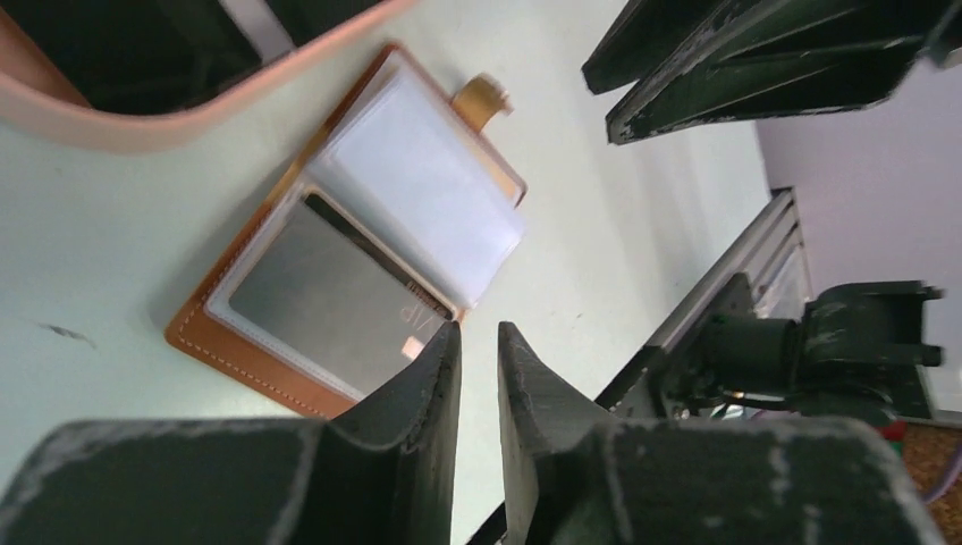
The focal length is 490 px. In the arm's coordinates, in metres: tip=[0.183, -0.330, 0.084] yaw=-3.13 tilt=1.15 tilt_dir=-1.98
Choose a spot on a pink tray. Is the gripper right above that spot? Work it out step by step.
Pink tray: pixel (44, 107)
Spot straight below the gripper: (371, 331)
Gap right in the picture ~ -0.102 m
Gap up in the picture ~ 0.053 m
Picture right, in the arm's axes = (cos(yaw), sin(yaw)) = (cos(-3.13), sin(-3.13)) = (-1.000, -0.012)
Picture up, in the arm's axes = (-sin(yaw), cos(yaw)) = (0.012, -1.000)
Move = gap right * picture right + gap up * picture up = -0.102 * (-1.000, -0.012) + 0.053 * (0.012, -1.000) = (0.103, -0.052) m
Target = tip + move = (0.183, -0.330) + (0.103, -0.052) = (0.286, -0.382) m
Distance to move = sqrt(0.103**2 + (-0.052)**2) = 0.115 m
Lined up (within 0.02 m)? 0.115 >= 0.02, so no
